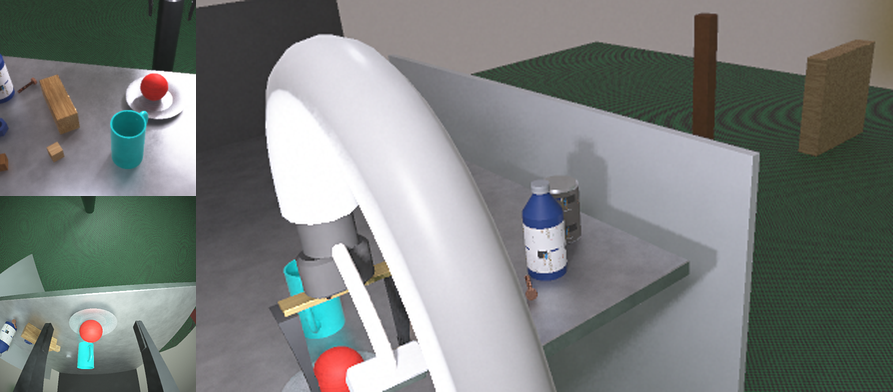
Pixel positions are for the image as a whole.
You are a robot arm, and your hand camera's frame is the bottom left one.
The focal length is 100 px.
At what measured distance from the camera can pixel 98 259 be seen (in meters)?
1.095

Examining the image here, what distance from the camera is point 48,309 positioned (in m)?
0.261

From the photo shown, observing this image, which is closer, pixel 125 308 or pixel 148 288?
pixel 148 288

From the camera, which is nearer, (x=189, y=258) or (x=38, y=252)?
(x=38, y=252)

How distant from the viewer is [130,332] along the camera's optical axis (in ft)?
1.181

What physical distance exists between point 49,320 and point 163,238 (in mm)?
1422

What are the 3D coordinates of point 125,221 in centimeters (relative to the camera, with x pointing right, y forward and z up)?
(30.1, 84.0, 76.9)

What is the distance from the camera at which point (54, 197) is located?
2.000 ft

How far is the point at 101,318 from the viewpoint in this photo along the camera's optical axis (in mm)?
287

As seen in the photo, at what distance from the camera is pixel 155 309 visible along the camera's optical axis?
0.290 m

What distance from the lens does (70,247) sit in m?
0.988

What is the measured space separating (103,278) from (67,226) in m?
0.757

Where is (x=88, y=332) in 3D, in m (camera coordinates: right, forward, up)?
(-0.022, 0.236, -0.098)

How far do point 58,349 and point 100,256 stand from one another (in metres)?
0.994

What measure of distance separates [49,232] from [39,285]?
688mm

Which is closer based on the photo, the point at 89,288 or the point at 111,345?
the point at 89,288

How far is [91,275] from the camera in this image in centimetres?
121.5
